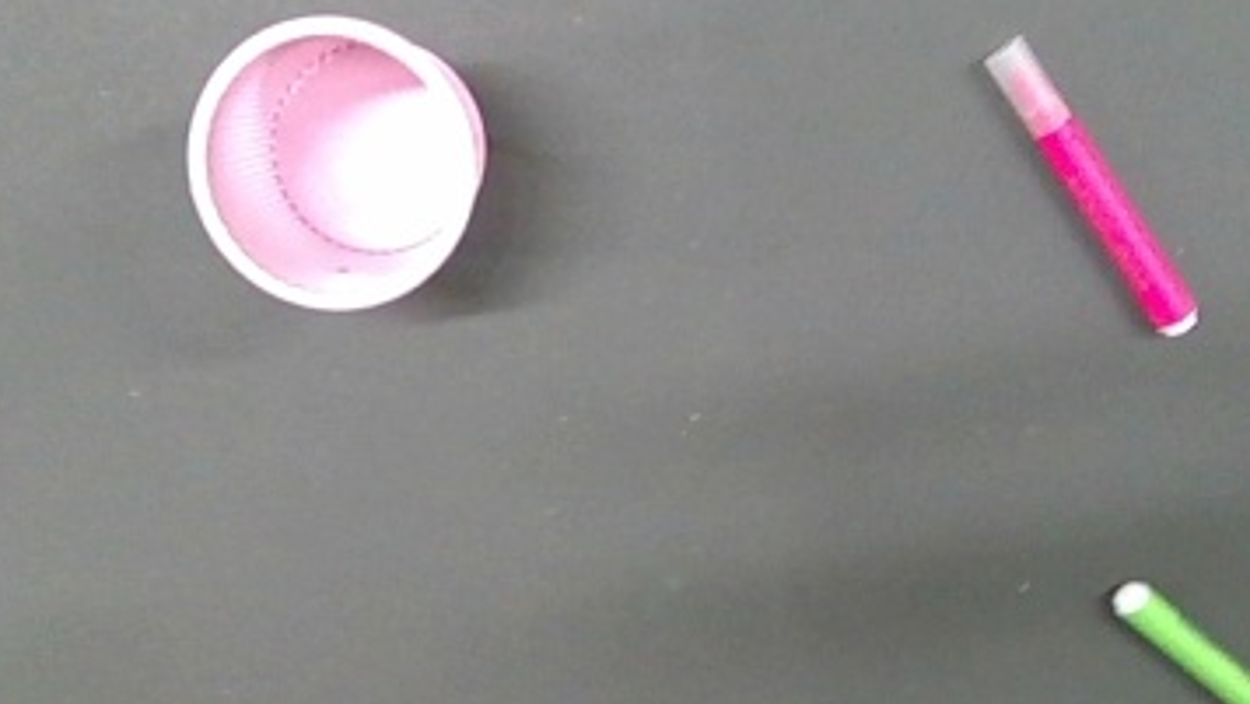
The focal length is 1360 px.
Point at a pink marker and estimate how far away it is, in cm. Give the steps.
Position in the image: (1069, 148)
Endpoints: (1003, 46), (1185, 329)
Apparent span = √((1185 − 1003)² + (329 − 46)²) = 336 px
Real span ≈ 13.0 cm
Distance = focal length × real span ÷ apparent span = 1360 × 13.0 ÷ 336 = 52.6 cm
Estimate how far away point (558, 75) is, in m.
0.508
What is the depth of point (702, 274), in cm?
53.1
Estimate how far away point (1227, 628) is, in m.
0.577
